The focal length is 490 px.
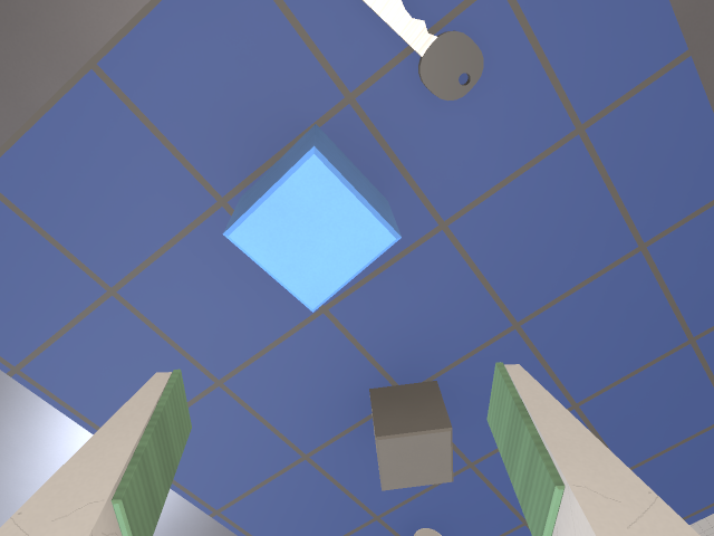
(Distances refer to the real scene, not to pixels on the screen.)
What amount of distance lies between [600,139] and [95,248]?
0.632 feet

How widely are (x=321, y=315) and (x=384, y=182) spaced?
6.2cm

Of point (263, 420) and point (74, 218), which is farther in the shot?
point (263, 420)

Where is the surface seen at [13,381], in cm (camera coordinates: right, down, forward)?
(-14.7, 4.8, 20.9)

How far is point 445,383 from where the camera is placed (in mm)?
224

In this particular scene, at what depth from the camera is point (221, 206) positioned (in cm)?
18.1

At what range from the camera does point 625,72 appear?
0.169 m

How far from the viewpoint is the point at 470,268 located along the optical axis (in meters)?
0.199

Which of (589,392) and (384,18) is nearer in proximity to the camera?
(384,18)

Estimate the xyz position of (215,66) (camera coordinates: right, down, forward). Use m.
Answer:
(-0.046, -0.066, 0.160)

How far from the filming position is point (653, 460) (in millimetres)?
256

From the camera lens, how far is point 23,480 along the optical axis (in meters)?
0.234

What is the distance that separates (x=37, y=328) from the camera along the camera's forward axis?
0.198 meters

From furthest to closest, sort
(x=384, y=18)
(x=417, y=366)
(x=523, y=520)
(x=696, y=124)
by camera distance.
(x=523, y=520)
(x=417, y=366)
(x=696, y=124)
(x=384, y=18)

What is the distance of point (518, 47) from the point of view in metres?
0.163

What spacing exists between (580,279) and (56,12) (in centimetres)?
21.1

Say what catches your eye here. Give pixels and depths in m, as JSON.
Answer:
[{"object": "block", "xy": [312, 220], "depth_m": 0.145}, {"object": "cube", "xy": [412, 436], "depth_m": 0.195}, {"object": "key", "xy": [434, 51], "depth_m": 0.159}]

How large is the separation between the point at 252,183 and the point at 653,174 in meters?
0.151
